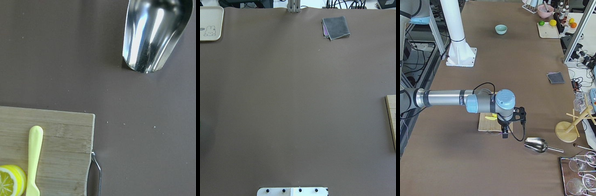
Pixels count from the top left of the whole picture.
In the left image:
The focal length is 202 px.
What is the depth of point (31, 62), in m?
0.356
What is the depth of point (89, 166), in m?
0.337
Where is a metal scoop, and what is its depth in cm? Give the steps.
Pixel: (155, 32)
Edges: (124, 32), (180, 37)
Span in the image = √((180 - 124)² + (37 - 32)²) = 56 px
Real span ≈ 8.8 cm
Distance from the camera = focal length × real span / span in the image = 202 × 8.8 / 56 = 31.7 cm
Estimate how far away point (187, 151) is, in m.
0.344
